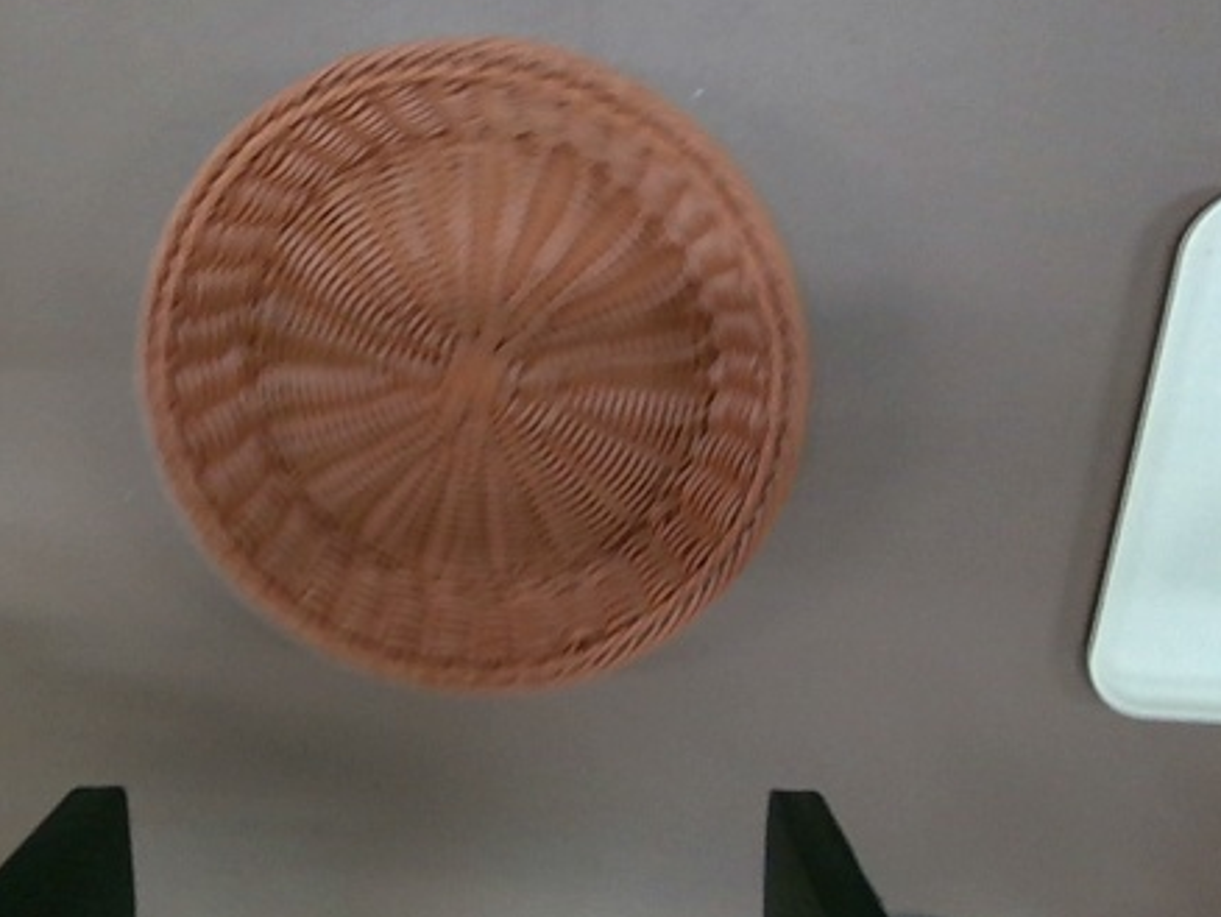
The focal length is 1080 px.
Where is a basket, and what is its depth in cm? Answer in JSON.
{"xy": [478, 360], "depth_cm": 51.3}
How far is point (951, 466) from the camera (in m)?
0.527
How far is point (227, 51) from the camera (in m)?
0.489
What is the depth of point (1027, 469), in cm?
52.6
